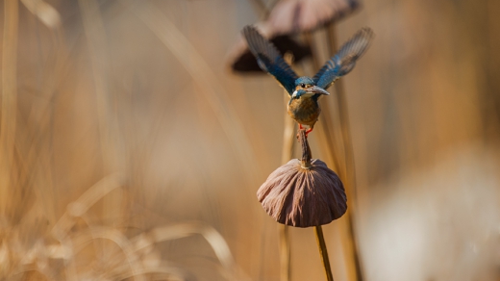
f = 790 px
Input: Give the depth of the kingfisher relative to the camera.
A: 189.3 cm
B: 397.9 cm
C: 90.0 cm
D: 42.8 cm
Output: C: 90.0 cm
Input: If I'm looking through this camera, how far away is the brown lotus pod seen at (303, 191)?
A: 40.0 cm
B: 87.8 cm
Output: B: 87.8 cm
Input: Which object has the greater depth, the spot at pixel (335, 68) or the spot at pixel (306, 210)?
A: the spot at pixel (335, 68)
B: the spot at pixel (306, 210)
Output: A: the spot at pixel (335, 68)
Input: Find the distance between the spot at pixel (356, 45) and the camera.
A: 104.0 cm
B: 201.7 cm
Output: A: 104.0 cm
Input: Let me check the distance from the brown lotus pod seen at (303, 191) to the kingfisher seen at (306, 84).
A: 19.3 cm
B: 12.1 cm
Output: B: 12.1 cm
